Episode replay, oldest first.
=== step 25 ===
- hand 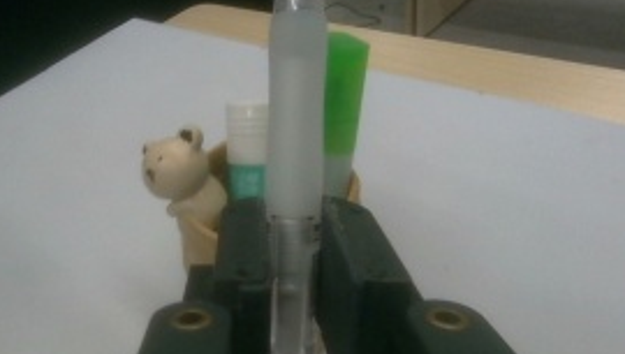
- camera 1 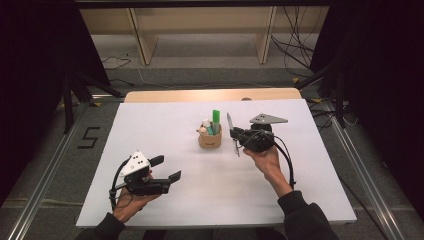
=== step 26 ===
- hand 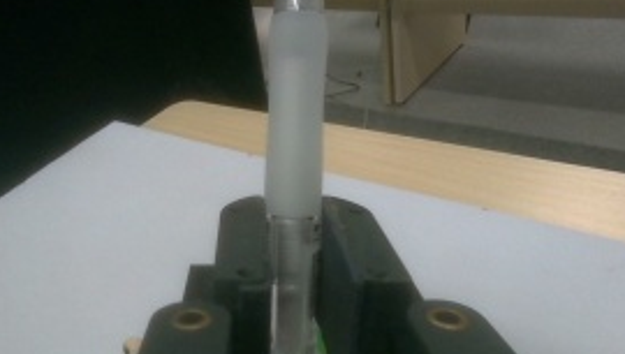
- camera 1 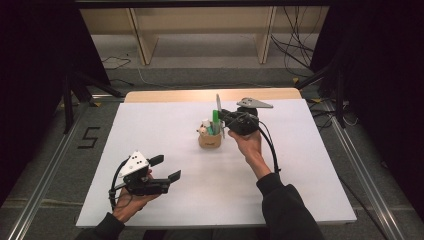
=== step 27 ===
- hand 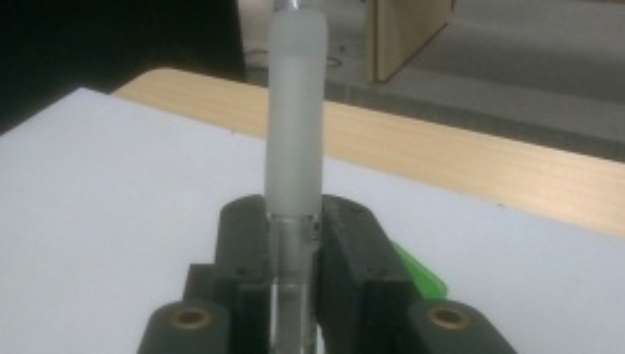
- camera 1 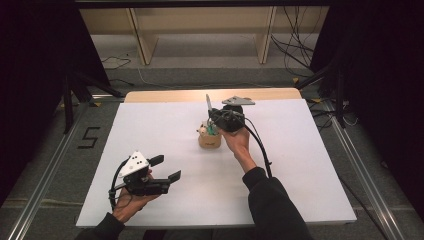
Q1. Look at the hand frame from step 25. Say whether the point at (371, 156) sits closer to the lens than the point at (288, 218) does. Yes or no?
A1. No.

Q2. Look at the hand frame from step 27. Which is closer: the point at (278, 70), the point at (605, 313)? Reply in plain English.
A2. The point at (278, 70) is the nearer one.

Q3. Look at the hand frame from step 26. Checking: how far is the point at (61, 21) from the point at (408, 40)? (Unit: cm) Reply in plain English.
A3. ~127.8 cm

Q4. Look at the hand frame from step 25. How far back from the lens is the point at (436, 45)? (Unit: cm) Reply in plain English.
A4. Estimated at 48.2 cm.

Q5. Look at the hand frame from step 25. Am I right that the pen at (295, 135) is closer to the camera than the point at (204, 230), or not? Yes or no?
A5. Yes.

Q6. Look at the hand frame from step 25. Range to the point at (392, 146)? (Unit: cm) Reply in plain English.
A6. Looks like 34.0 cm.

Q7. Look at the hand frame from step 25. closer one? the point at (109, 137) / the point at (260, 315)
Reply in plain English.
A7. It's the point at (260, 315).

